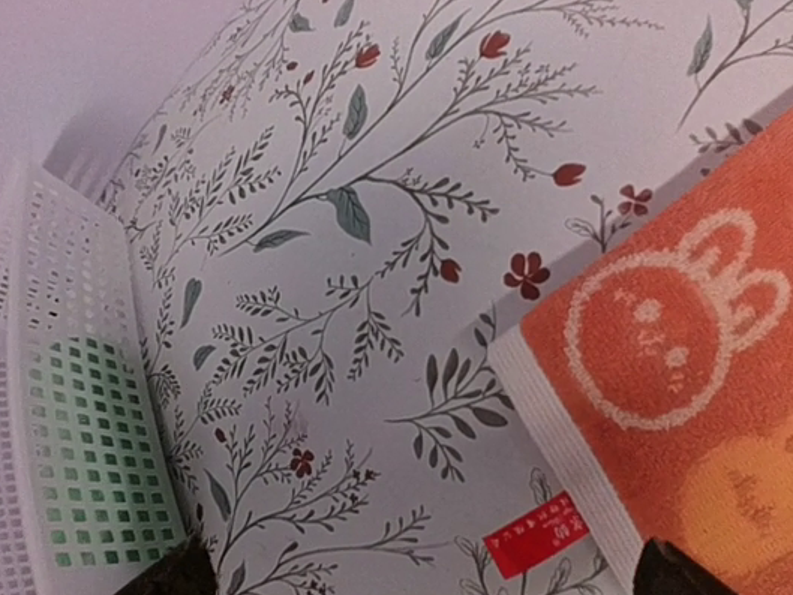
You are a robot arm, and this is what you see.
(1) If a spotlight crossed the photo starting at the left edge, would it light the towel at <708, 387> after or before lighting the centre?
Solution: after
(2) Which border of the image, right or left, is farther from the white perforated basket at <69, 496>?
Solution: right
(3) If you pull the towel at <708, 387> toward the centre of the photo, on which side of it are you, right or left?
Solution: left
